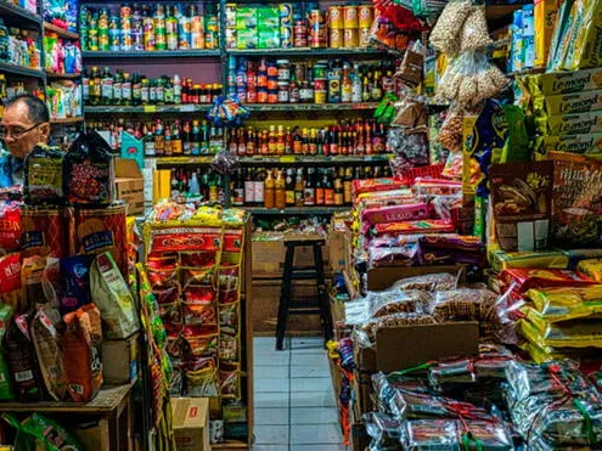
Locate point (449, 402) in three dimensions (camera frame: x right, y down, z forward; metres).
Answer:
(0.37, 0.45, 1.89)

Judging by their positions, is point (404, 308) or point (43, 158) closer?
point (43, 158)

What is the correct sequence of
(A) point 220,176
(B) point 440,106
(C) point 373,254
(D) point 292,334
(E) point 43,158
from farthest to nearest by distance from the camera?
1. (A) point 220,176
2. (D) point 292,334
3. (B) point 440,106
4. (C) point 373,254
5. (E) point 43,158

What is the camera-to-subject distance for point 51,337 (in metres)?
1.72

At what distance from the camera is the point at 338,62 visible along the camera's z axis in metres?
7.37

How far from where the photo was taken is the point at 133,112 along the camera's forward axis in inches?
296

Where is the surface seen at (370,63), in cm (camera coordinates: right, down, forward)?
(68, -159, 737)

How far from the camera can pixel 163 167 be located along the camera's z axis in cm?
758

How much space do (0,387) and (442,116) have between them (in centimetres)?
360

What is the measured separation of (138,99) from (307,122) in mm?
1733

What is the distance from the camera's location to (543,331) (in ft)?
6.98

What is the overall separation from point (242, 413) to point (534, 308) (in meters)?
1.99

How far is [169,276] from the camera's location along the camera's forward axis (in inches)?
140

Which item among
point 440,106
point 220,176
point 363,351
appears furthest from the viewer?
point 220,176

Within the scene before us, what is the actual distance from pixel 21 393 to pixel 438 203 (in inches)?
95.3

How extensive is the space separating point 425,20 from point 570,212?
9.02 ft

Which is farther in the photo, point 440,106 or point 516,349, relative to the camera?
point 440,106

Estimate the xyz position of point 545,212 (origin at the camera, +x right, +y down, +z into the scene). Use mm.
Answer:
(882, -48, 2718)

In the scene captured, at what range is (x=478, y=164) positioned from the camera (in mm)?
2996

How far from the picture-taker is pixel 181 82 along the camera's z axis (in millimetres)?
7333

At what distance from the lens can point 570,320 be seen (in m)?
2.11

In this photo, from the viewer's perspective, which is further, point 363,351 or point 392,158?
point 392,158

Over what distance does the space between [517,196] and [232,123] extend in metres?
4.54
